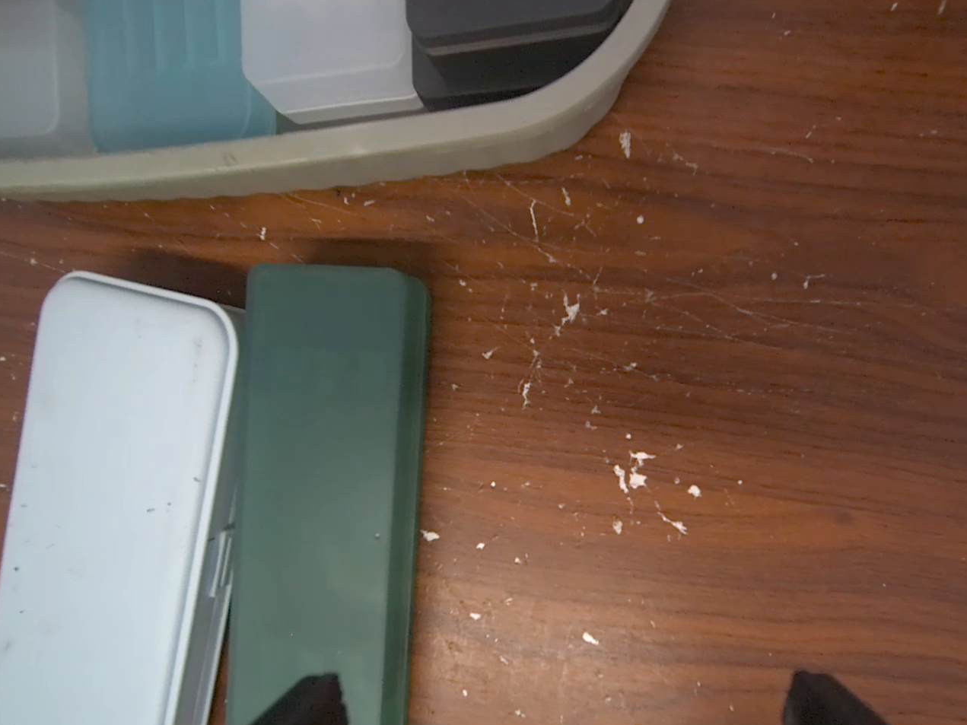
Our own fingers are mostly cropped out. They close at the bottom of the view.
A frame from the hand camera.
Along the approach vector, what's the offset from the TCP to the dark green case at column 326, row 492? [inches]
4.2 inches.
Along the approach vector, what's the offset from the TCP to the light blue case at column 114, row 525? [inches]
4.2 inches.
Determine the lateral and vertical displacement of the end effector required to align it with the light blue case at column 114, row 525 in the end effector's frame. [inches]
Left by 7.0 inches, down by 1.8 inches.
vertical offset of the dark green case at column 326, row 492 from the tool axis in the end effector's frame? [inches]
Down by 1.2 inches.
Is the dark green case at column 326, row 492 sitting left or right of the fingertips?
Left.
